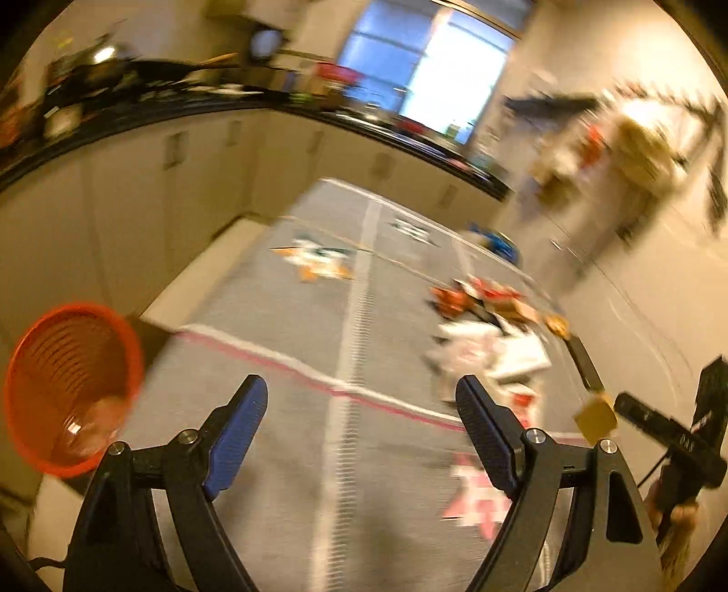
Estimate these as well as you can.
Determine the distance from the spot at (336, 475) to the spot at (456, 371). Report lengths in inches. around 7 in
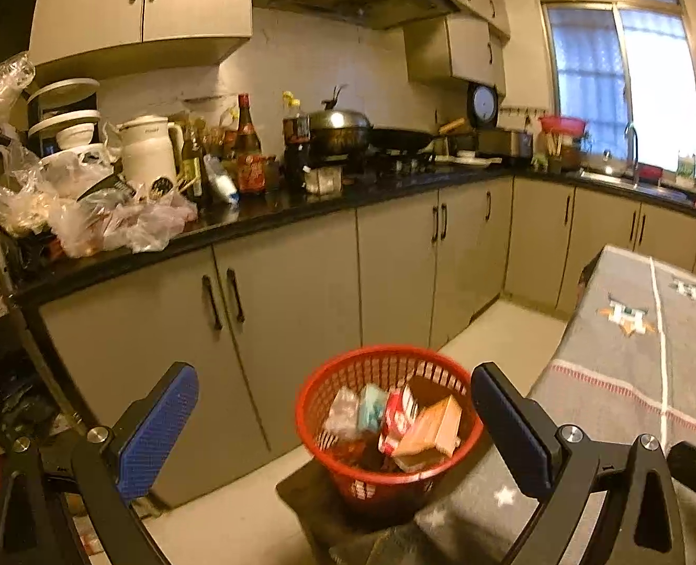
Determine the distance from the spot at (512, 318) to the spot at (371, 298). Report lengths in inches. around 42 in
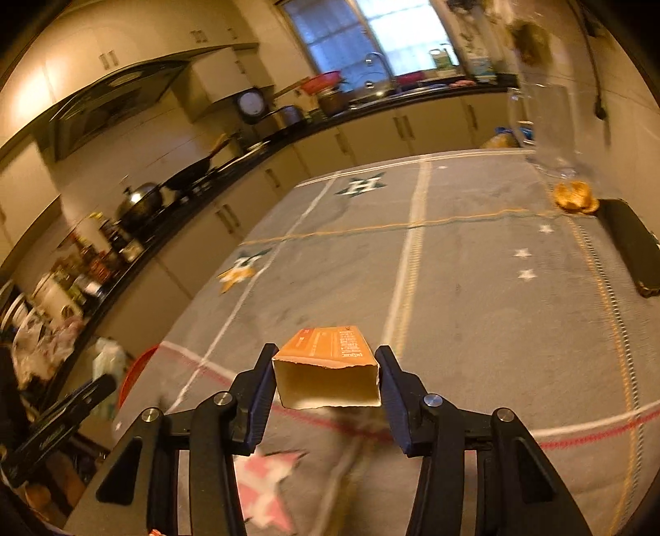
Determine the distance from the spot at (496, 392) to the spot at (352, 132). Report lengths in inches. around 60 in
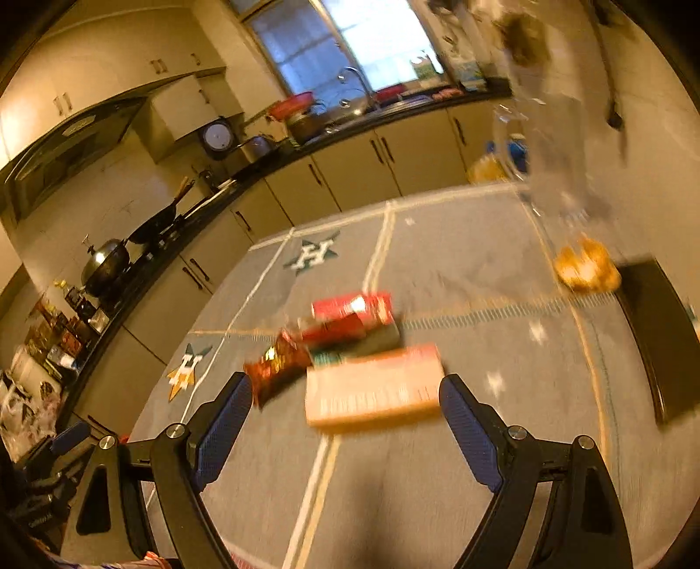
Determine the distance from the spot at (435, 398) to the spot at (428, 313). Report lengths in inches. around 4 in
